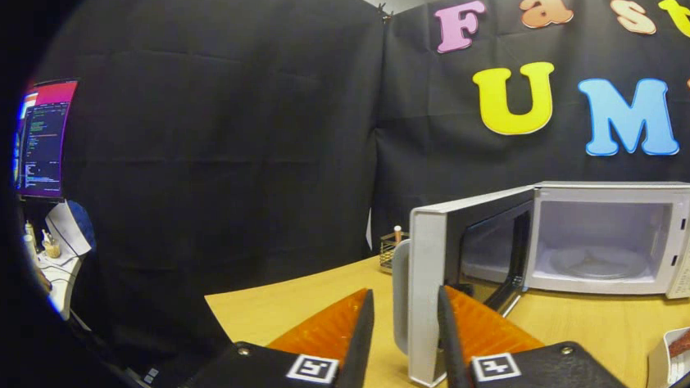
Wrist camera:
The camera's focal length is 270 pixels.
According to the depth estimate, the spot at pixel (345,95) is 109 centimetres from the camera.
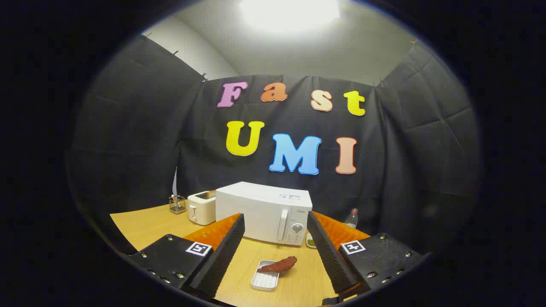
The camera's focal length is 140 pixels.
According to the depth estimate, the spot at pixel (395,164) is 75 centimetres from the camera.
